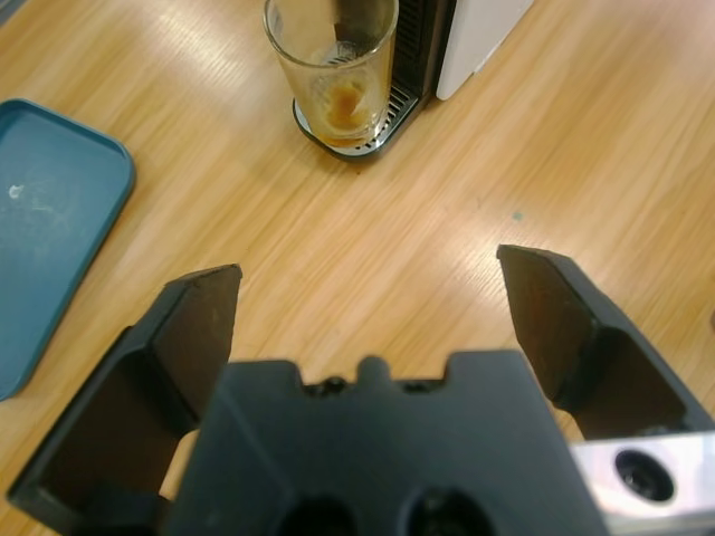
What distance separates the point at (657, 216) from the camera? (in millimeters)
That's 264 millimeters.
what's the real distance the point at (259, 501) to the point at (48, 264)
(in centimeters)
The distance is about 34.7 centimeters.
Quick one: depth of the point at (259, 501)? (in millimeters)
Roughly 41 millimeters.
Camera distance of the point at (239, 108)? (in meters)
About 0.288 meters from the camera.
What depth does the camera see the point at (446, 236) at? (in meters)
About 0.268 meters.
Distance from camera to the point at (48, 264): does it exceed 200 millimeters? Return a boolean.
true
